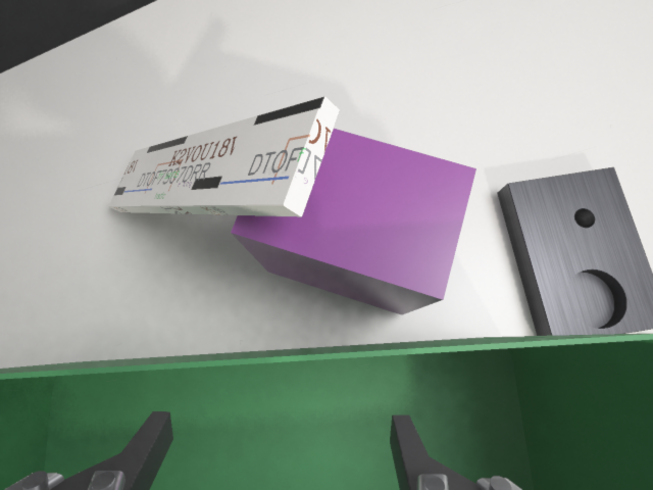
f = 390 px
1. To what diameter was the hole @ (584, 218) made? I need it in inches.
0.6 in
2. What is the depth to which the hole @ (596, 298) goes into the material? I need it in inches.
0.5 in
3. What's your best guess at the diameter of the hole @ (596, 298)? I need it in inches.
1.7 in
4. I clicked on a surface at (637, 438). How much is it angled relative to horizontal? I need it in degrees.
90 deg
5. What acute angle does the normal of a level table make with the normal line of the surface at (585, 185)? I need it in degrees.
0 deg
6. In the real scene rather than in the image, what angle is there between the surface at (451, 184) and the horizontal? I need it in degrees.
0 deg
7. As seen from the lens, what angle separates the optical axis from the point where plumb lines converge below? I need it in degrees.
14 deg
